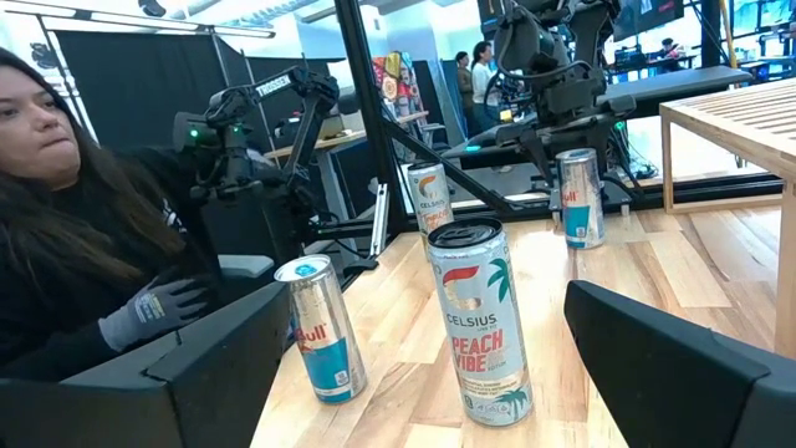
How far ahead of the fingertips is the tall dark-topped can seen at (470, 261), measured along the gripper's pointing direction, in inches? Close to 5.8in.
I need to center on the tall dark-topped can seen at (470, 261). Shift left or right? From what I can see, right.
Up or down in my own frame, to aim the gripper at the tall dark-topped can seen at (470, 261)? Move down.
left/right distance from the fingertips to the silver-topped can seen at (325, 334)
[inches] Maybe 2.9in to the left.
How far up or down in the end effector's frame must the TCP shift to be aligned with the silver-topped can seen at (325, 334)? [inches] Move 6.5in down.
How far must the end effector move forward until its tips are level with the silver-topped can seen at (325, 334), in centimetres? 21.0cm from the fingertips.
